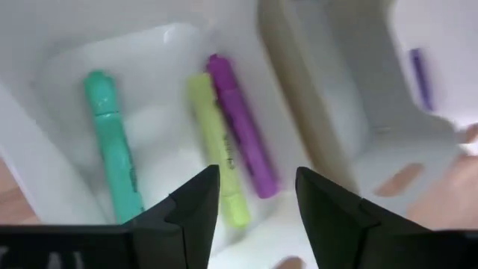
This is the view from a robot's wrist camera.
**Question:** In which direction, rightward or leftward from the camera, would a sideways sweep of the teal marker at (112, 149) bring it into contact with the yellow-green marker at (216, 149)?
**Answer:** rightward

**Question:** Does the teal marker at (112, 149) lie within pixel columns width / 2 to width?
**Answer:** no

